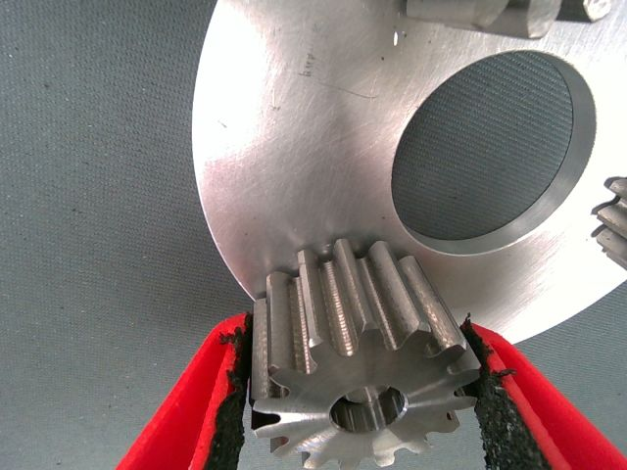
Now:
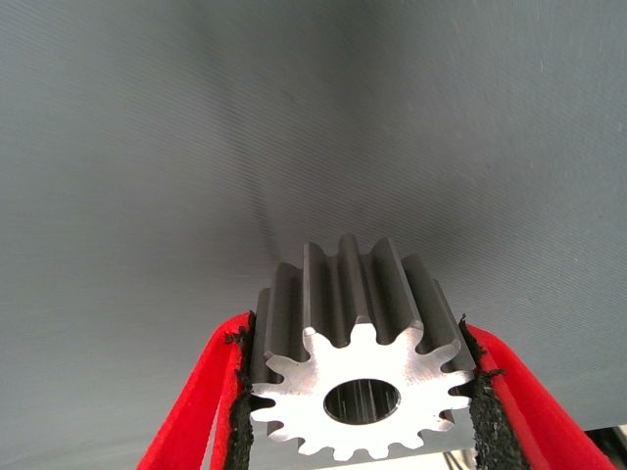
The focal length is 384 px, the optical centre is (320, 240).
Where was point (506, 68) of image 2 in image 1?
out of view
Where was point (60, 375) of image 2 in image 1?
out of view
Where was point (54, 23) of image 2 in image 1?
out of view
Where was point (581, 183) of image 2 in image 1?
out of view
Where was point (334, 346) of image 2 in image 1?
moved
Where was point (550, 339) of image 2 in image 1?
out of view
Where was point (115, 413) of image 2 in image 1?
out of view
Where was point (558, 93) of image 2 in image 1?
out of view
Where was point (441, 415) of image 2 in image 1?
on the gripper
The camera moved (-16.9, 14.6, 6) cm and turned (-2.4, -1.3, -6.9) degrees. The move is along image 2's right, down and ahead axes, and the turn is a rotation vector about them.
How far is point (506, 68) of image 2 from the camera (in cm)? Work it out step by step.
In image 1: out of view, so can't triangulate
Estimated depth ≈ 10.8 cm
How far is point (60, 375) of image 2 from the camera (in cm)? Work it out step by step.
In image 1: out of view, so can't triangulate
Estimated depth ≈ 17.2 cm
